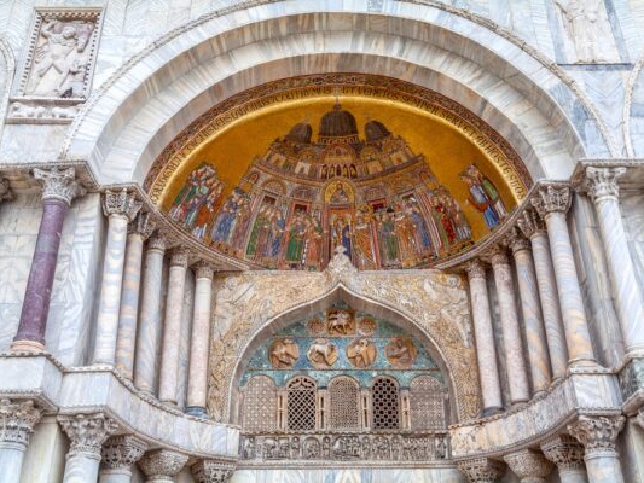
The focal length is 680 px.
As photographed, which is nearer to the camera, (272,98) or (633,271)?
(633,271)

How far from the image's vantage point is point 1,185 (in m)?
9.87

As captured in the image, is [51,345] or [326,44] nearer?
[51,345]

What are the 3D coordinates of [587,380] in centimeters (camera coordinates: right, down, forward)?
(334, 175, 861)

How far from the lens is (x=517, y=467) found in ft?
32.3

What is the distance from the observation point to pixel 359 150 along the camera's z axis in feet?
41.9

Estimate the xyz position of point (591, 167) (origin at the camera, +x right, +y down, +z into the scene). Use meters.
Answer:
(3.81, -1.05, 9.70)

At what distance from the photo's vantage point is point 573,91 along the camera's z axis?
10565 millimetres

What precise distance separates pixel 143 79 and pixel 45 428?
212 inches

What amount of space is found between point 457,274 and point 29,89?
25.7 ft

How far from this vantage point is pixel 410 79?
38.1 feet

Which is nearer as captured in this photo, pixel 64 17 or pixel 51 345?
pixel 51 345

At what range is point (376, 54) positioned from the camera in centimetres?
1149

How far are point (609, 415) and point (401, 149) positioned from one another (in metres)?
6.01

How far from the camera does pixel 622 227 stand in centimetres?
939

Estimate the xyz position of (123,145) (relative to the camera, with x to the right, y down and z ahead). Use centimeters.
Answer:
(-308, -149, 1062)

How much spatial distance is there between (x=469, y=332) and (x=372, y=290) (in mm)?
1856

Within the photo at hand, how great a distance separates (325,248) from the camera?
13.0 metres

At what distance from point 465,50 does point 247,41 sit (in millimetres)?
3611

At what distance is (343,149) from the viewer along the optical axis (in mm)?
12790

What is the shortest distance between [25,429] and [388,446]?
5.64 metres
